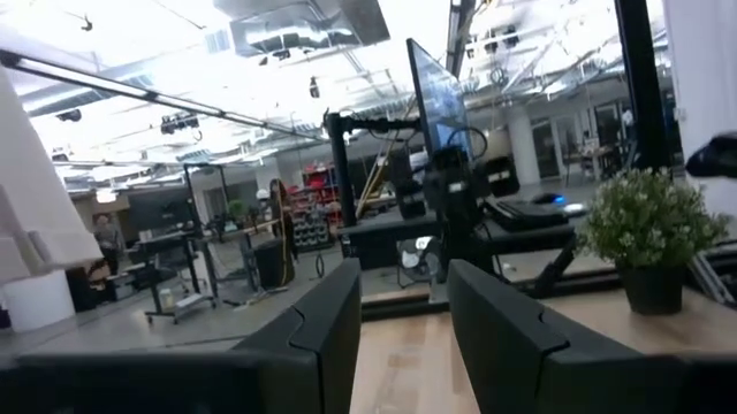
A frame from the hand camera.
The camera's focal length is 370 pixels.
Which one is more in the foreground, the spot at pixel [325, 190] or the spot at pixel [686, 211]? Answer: spot at pixel [686, 211]
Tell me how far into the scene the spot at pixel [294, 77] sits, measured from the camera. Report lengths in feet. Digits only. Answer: 14.4
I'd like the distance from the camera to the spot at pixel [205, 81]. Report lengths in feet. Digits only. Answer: 13.5
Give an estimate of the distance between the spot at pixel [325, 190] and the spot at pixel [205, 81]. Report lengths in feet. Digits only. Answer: 5.9
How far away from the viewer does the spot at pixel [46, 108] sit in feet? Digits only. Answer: 12.5
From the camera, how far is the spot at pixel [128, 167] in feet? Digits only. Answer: 14.4
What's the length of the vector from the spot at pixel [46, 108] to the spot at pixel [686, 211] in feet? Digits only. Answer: 16.8
